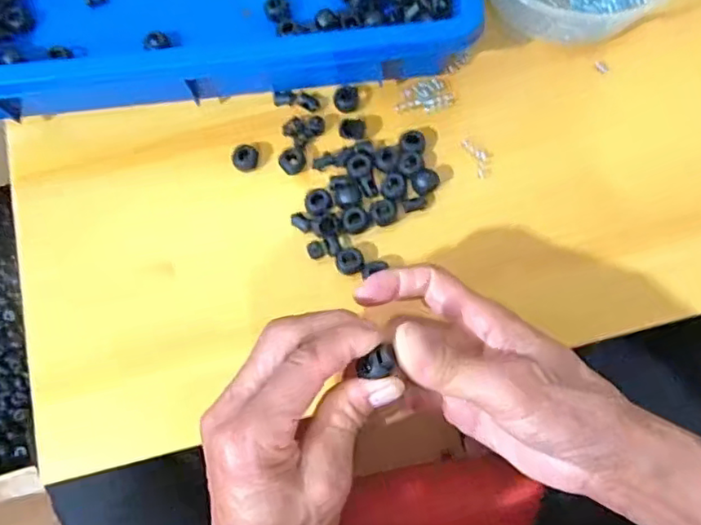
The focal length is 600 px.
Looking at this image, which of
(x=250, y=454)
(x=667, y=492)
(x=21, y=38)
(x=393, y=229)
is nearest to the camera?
(x=250, y=454)

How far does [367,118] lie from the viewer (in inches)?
15.26

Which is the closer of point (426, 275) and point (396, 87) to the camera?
point (426, 275)

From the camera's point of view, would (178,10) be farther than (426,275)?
Yes

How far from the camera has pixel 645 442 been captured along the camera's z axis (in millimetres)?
252

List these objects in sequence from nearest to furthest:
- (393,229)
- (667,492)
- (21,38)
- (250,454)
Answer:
(250,454)
(667,492)
(393,229)
(21,38)

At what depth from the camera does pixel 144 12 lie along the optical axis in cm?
40.7

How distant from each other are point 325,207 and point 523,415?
0.578ft

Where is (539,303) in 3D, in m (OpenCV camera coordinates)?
(0.110, 0.024, 0.346)

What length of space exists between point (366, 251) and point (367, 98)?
0.104 metres

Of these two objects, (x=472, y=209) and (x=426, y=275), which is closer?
(x=426, y=275)

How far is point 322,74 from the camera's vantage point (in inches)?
15.38

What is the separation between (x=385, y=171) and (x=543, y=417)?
181mm

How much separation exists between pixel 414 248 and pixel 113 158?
218mm

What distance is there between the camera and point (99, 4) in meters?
0.411

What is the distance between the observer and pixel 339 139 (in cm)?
38.1

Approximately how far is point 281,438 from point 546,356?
0.120m

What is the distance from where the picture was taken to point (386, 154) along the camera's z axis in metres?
0.371

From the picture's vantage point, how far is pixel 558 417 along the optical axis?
0.249 metres

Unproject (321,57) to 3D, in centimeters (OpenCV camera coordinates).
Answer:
(-1.9, -13.4, 39.0)

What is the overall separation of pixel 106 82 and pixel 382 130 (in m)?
0.182

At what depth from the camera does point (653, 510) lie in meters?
0.264

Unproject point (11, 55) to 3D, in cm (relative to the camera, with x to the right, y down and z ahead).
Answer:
(-22.7, -13.9, 40.0)
